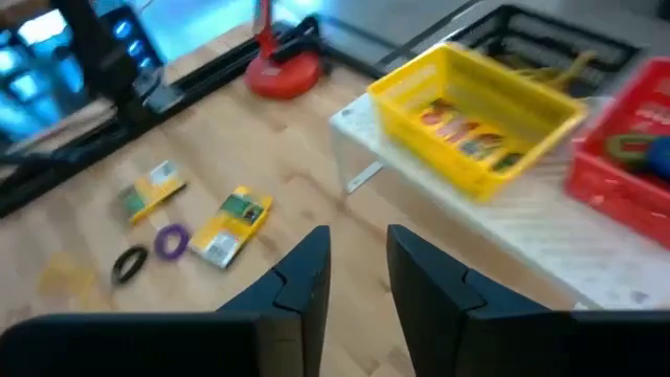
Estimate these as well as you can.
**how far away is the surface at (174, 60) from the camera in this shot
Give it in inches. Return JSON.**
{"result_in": 30.4}

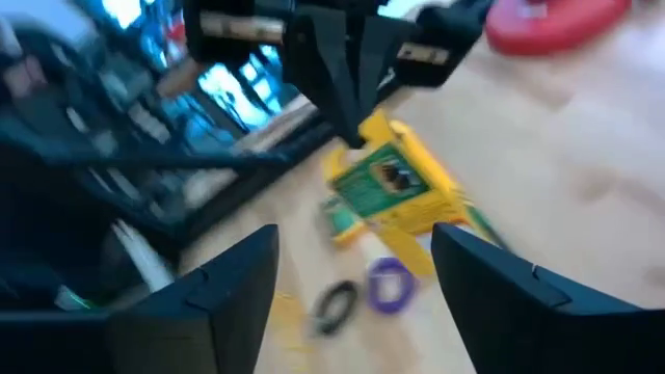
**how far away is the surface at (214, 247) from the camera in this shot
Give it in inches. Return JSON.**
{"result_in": 20.6}

